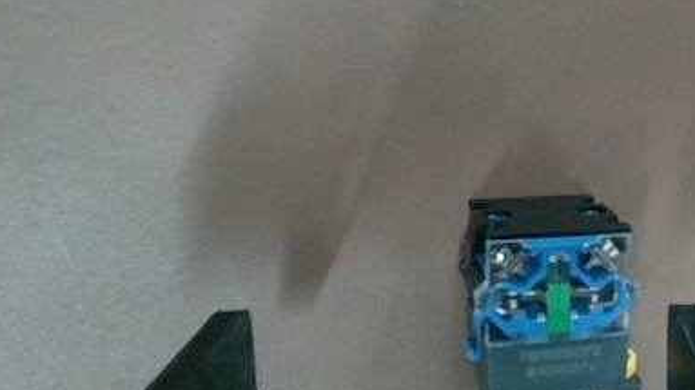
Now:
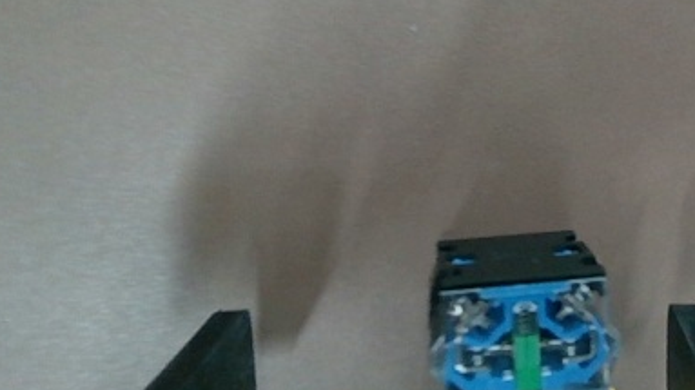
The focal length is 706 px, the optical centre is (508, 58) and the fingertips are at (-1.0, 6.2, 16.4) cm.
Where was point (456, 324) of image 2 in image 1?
[498, 271]
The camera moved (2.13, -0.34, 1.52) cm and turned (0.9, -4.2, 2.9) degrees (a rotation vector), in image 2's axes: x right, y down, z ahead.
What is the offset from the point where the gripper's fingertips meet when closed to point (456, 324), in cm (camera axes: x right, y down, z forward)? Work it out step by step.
In image 1: (498, 271)
Lens distortion: small
Corrected for the turn = (498, 271) rotated by (-0.9, 4.2, -2.9) degrees = (561, 283)
Parallax in x = 561 - 456 = 105 px
Pixels from centre = 561 - 508 = 53 px
Depth = (focal length * move right - pixels from centre * move ahead) / parallax = (706 * 2.13 - 53 * 1.52) / 105 = (1503.78 - 80.56) / 105 = 1423.22 / 105 = 13.6 cm
Right of the camera = (x - centre x) * depth / focal length = (456 - 508) * 13.6 / 706 = -1.0 cm
Down from the camera = (y - centre y) * depth / focal length = (324 - 58) * 13.6 / 706 = 5.1 cm
Offset = (right, down, depth) - fingertips = (-1.0, 5.1, 13.6) - (-1.0, 6.2, 16.4) = (0.0, -1.1, -2.8) cm
Between the fingers? maybe
